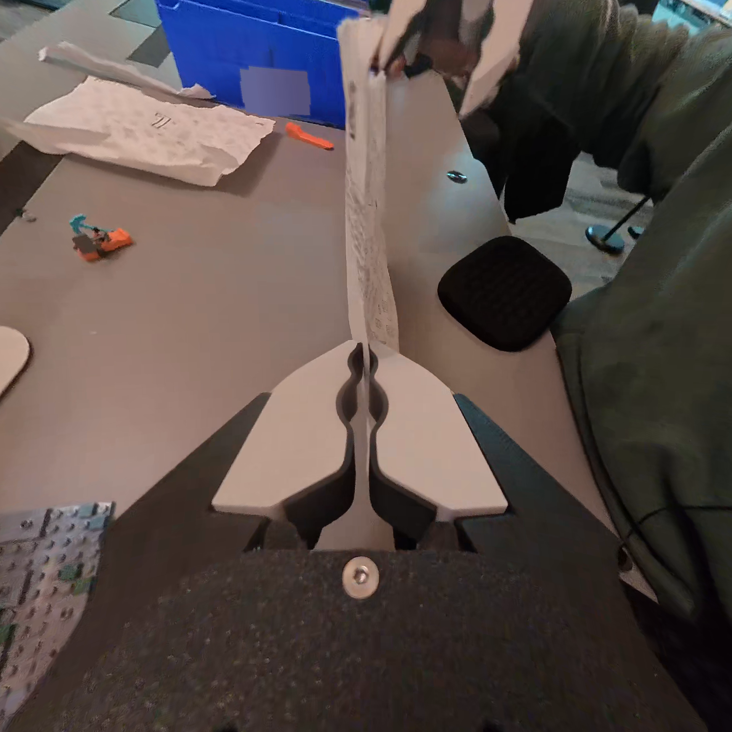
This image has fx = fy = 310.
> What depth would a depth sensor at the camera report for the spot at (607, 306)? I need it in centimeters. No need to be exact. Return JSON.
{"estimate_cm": 29}
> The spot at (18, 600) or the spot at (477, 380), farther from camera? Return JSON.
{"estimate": "spot at (477, 380)"}
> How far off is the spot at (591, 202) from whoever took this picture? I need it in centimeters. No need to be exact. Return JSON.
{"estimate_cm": 219}
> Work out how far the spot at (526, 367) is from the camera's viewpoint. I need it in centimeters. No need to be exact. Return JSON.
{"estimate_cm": 33}
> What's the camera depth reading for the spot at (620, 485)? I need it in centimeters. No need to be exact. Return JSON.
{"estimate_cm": 24}
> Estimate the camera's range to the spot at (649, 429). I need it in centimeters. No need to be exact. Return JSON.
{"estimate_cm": 22}
